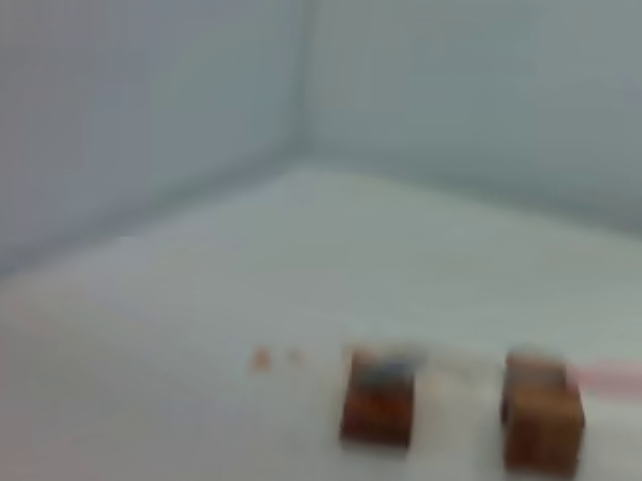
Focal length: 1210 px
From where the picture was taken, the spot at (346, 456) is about forty-nine centimetres away.
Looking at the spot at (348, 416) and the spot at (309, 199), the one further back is the spot at (309, 199).
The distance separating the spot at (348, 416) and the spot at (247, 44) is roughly thirty-eight centimetres.
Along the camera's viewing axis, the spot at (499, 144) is eighty-nine centimetres out.
